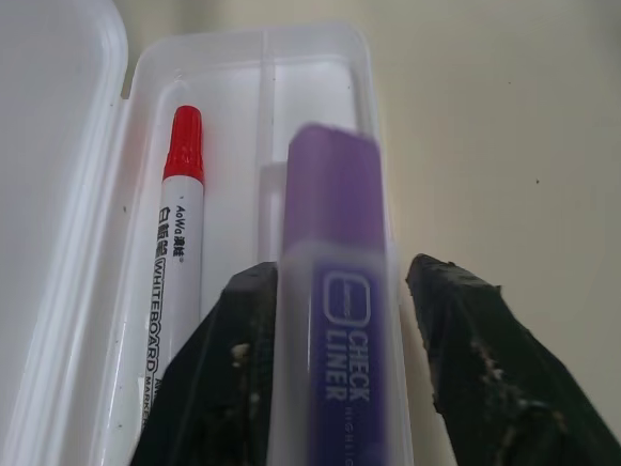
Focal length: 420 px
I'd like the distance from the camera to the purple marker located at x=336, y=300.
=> Approximately 9.0 cm.
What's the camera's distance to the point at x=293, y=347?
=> Approximately 8.8 cm.
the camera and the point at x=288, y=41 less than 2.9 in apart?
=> No.
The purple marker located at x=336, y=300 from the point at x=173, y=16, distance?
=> ~16.4 cm
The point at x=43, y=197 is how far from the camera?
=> It's roughly 11.8 cm from the lens.
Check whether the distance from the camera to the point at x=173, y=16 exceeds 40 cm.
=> No.
